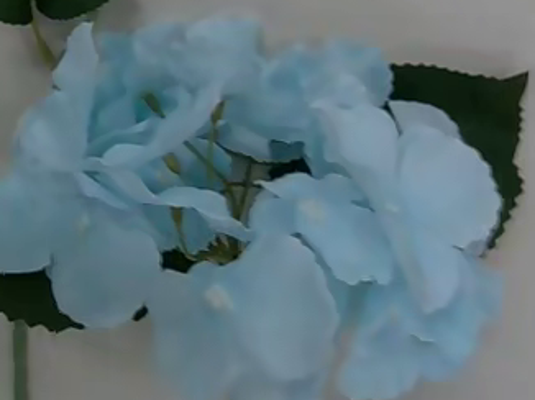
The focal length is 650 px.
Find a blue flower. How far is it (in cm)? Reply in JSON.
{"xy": [268, 333], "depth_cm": 16.1}
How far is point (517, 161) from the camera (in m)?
0.241
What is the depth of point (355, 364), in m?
0.180
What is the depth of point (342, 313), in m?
0.166
